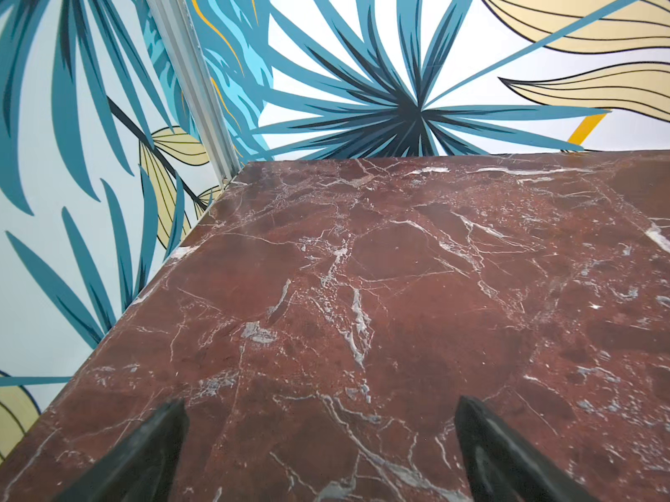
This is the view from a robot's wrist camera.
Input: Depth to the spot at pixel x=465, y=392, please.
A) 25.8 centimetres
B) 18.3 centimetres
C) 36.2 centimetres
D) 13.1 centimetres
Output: B)
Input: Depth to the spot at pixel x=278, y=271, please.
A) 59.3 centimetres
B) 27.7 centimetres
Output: B)
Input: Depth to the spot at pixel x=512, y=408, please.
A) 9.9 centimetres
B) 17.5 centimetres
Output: B)
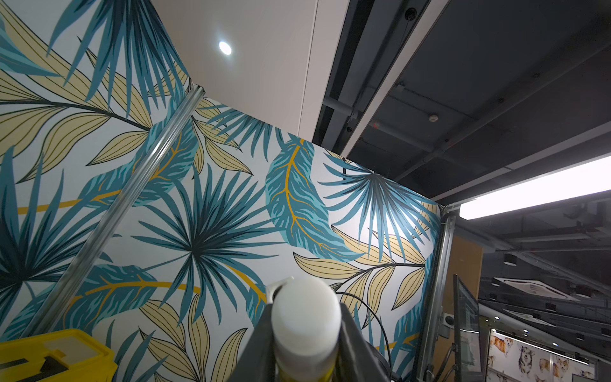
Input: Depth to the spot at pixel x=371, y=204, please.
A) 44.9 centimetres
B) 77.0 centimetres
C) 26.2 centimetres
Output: B)
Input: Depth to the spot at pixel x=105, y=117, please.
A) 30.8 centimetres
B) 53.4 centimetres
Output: B)
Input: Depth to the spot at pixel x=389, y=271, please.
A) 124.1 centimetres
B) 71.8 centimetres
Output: B)
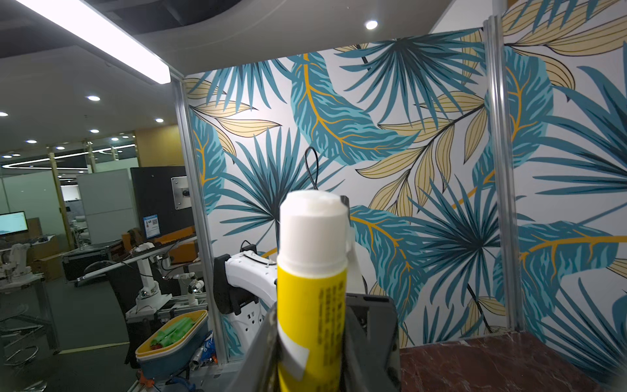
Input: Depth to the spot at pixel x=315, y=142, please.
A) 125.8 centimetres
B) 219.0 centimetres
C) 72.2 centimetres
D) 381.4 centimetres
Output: C)
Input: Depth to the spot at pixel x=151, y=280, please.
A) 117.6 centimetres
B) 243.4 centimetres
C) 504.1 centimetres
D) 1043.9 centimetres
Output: A)
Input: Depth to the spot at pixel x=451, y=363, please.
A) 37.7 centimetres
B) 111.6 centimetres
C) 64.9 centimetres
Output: C)
